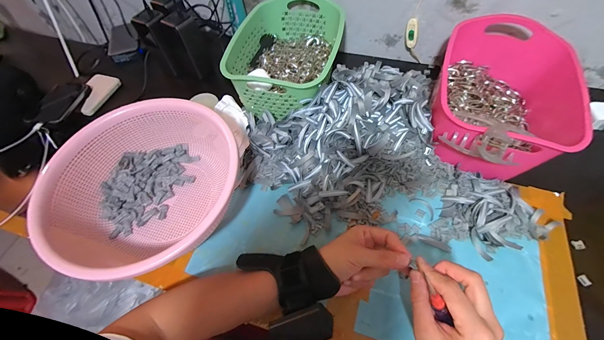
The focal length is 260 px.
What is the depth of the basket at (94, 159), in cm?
41.3
